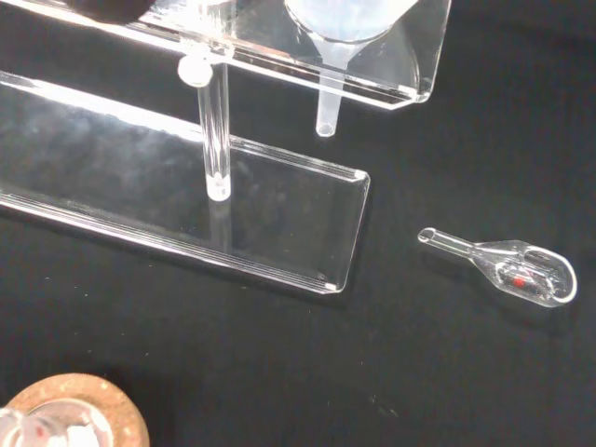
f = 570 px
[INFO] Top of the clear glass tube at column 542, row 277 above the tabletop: 2 cm
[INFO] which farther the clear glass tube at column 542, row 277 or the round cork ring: The clear glass tube
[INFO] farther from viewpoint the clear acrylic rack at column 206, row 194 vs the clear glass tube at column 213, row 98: The clear acrylic rack
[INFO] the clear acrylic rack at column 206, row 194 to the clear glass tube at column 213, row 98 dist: 11 cm
